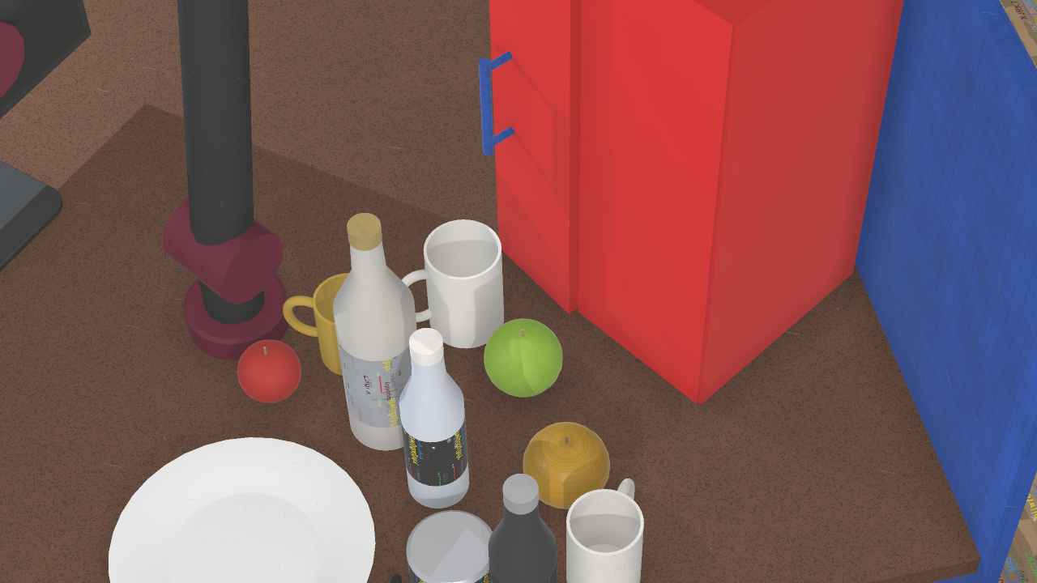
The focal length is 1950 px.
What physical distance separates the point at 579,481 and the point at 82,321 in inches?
22.61

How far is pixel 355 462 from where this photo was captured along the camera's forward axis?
193.3 centimetres

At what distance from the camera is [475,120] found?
221.8 cm

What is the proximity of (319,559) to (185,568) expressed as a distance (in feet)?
0.417

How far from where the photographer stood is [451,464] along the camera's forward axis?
72.66 inches

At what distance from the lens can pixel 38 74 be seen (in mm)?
2137

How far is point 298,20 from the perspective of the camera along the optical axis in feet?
7.623

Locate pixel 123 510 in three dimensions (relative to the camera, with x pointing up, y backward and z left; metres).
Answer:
(-0.211, -1.878, 0.379)

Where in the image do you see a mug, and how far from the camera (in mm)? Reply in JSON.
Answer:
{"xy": [605, 532], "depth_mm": 1848}

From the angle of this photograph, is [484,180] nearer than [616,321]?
No

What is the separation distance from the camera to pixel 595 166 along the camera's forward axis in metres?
1.845

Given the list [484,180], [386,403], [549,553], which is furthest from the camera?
[484,180]

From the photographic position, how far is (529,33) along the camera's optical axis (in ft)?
5.853

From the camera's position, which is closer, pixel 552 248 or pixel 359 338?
pixel 359 338

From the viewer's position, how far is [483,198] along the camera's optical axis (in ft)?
7.035

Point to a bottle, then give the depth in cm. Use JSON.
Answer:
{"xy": [373, 337], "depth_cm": 179.5}

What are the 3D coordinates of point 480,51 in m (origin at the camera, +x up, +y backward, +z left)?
(0.281, -2.286, 0.044)

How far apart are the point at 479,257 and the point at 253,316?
239 millimetres

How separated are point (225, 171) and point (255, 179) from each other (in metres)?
0.332
